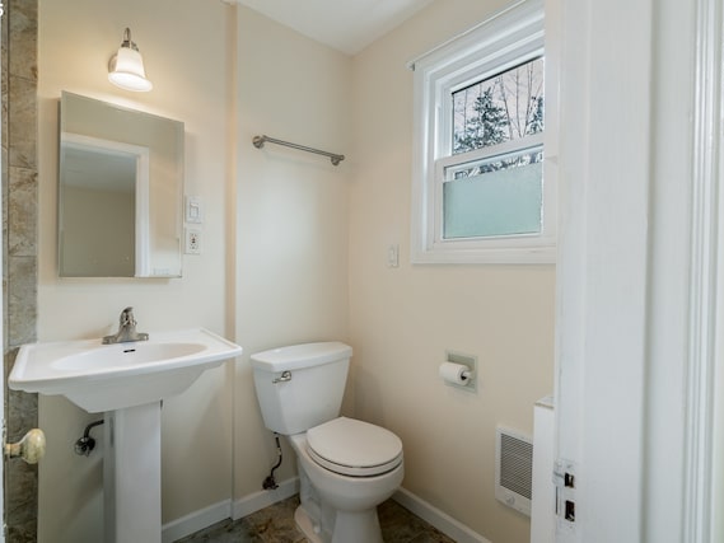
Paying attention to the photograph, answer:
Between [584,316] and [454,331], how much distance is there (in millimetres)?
1200

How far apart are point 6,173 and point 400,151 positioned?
1.57 metres

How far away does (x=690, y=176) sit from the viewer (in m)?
0.37

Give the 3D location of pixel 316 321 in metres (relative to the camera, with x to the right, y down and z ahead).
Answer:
(-0.26, 0.28, 1.99)

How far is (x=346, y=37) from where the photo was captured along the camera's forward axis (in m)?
1.94

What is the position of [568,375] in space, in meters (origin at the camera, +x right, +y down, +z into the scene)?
(0.25, 0.13, 0.45)

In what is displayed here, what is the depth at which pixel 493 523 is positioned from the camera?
147cm

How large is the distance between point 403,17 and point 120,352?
196 centimetres

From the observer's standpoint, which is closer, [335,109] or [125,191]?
[125,191]

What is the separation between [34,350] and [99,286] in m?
0.29

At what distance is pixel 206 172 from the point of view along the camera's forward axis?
1.64m

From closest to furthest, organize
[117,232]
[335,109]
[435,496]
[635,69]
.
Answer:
[635,69], [117,232], [435,496], [335,109]

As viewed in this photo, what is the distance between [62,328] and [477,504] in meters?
1.78

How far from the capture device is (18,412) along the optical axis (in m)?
1.22

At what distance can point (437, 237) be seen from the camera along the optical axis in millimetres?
1749

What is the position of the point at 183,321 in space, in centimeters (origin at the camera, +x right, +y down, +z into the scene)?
(-80, 22, 158)

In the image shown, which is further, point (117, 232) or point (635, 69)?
point (117, 232)

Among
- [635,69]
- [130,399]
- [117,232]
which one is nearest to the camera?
[635,69]

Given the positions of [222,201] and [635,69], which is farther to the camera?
[222,201]

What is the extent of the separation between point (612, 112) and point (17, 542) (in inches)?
80.0

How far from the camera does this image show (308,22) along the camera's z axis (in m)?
1.81

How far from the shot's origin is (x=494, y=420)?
1.47 metres

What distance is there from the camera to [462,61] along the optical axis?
5.36ft
